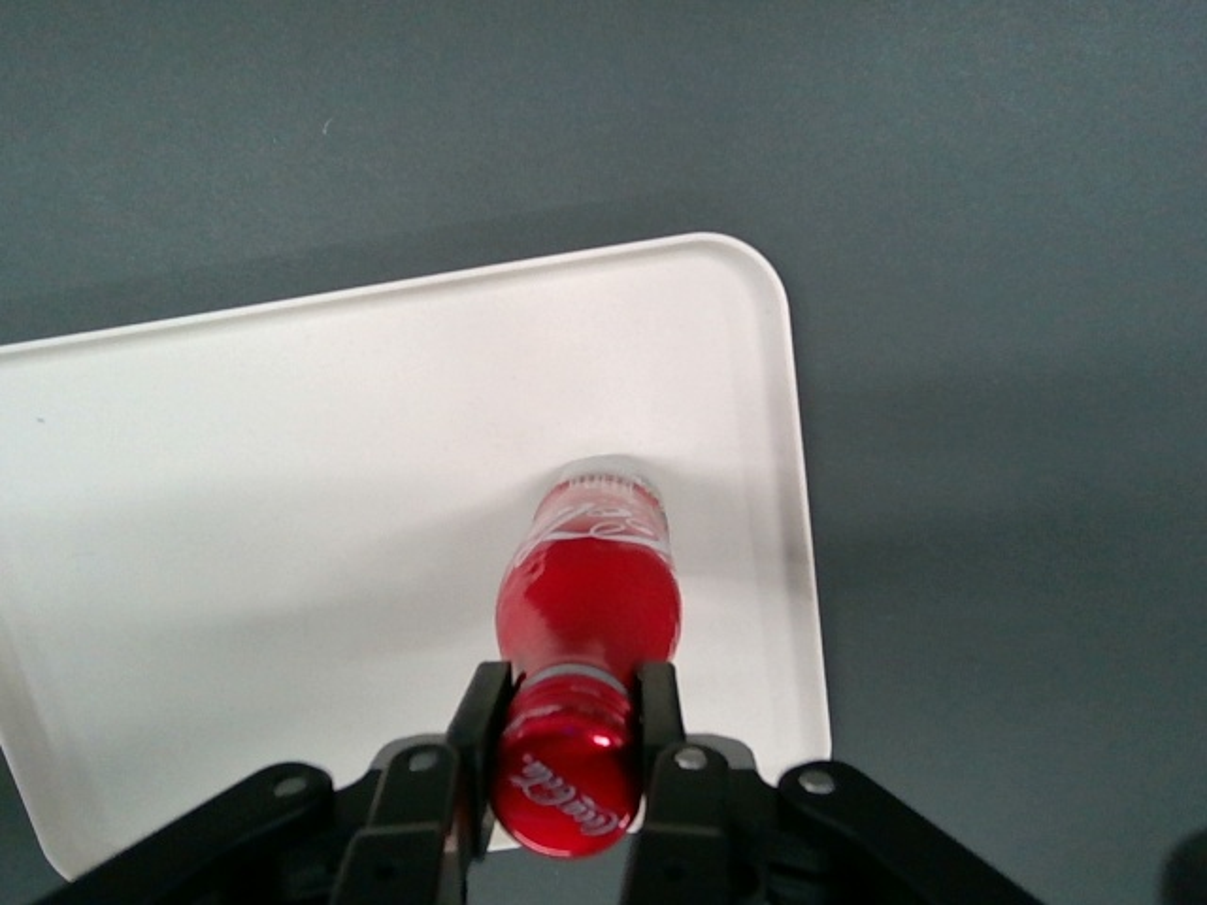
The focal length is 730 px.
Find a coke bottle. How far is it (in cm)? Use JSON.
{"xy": [589, 594], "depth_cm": 17.7}
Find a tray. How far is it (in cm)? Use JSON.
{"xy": [266, 504], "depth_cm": 32.0}
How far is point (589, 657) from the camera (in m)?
0.155
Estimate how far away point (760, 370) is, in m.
0.309
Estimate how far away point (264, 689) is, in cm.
33.9
